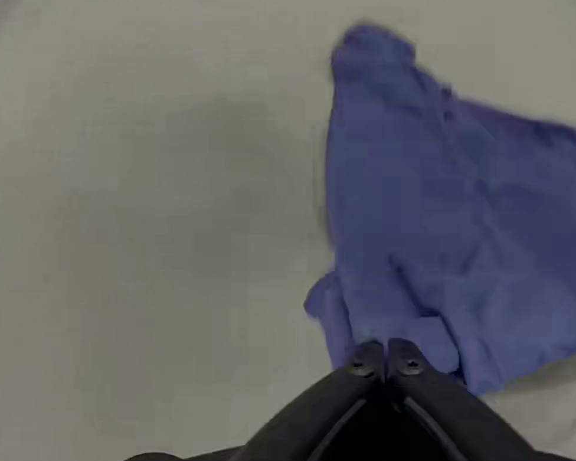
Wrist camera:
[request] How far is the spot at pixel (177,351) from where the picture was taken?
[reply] roughly 10.7 inches
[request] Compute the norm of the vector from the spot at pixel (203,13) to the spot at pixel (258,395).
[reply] roughly 18.0 inches
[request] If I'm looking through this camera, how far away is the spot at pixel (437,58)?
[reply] roughly 14.7 inches
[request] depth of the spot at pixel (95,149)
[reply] roughly 13.2 inches
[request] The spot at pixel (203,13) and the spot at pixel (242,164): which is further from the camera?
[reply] the spot at pixel (203,13)
